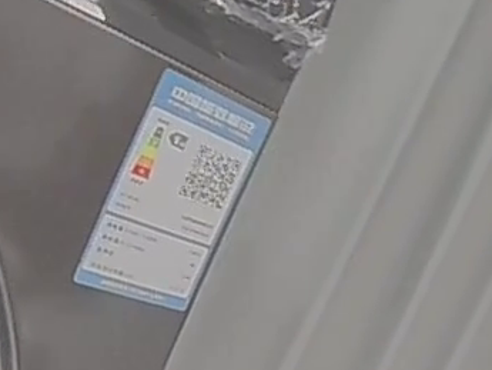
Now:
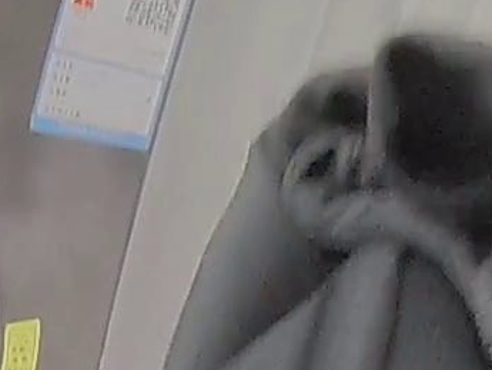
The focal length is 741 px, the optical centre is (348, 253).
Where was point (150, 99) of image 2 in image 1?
[194, 265]
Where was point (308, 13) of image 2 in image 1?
[378, 160]
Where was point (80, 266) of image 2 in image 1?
out of view
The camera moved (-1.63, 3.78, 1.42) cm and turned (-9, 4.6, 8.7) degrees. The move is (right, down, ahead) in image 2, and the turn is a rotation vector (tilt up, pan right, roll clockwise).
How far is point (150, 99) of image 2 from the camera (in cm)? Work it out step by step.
In image 1: (194, 265)
Lens distortion: too large to triangulate
Estimated depth ≈ 35.3 cm
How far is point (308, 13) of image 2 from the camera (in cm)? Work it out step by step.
In image 1: (378, 160)
Lens distortion: too large to triangulate
Estimated depth ≈ 94.4 cm
